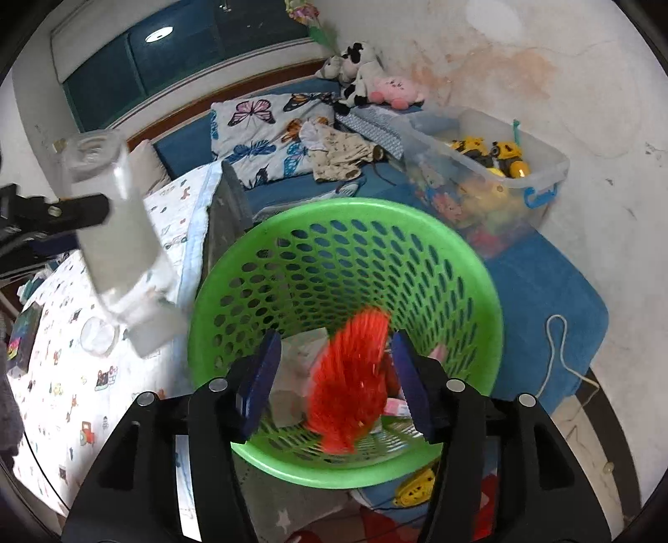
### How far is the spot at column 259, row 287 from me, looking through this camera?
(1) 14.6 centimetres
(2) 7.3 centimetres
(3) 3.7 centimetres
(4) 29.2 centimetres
(4) 29.2 centimetres

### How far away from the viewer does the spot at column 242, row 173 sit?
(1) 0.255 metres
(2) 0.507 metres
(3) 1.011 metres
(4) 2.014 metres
(3) 1.011 metres

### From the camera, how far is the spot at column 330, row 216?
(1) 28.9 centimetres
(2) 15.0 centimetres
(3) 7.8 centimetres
(1) 28.9 centimetres

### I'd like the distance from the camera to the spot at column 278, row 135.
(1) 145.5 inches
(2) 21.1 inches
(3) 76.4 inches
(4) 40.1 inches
(4) 40.1 inches

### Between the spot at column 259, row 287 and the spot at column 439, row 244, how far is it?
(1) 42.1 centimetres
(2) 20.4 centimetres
(2) 20.4 centimetres

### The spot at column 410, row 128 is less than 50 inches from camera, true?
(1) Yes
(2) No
(1) Yes

